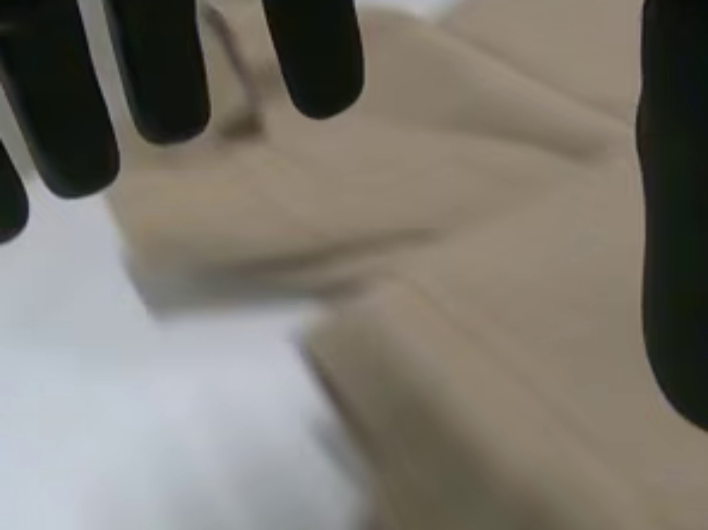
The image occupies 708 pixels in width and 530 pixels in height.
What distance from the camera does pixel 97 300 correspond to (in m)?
0.51

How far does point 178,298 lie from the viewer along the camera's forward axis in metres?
0.48

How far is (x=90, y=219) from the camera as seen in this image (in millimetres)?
591

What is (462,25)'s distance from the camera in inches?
22.74

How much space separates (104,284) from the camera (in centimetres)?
52.3

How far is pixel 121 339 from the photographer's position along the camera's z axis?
1.551 feet

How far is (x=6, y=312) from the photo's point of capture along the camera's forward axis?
0.54m

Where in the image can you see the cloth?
(589, 490)
